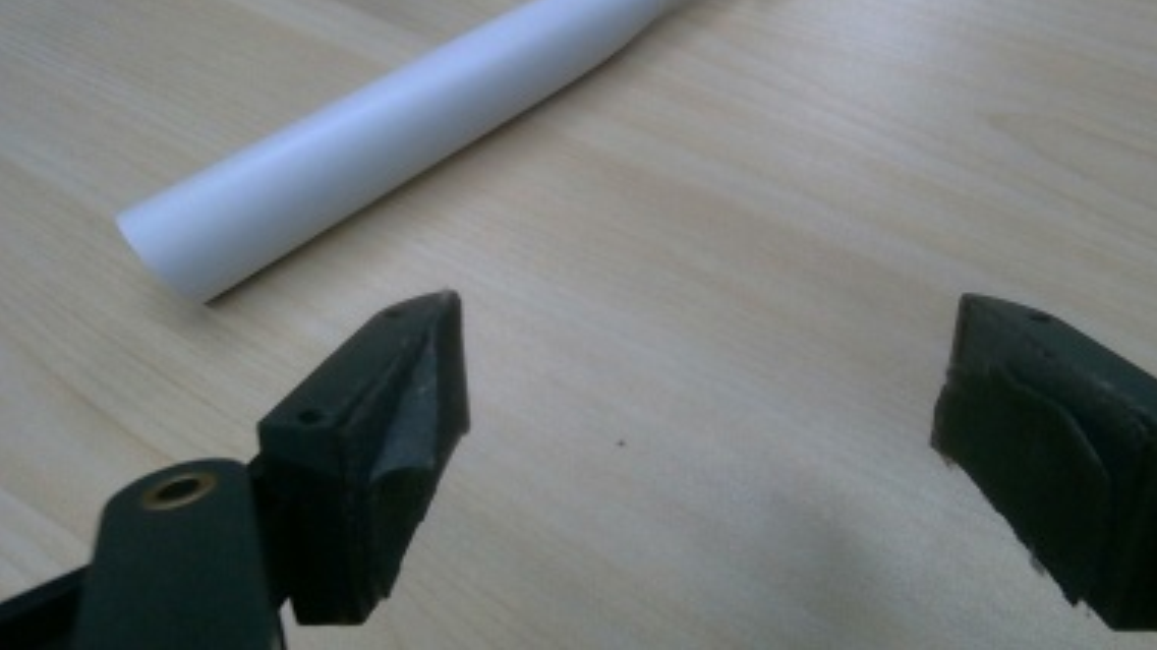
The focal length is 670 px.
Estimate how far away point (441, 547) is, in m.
0.13
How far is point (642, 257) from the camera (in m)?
0.17
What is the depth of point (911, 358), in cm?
15.6
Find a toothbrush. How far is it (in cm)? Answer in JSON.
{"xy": [242, 212], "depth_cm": 15.4}
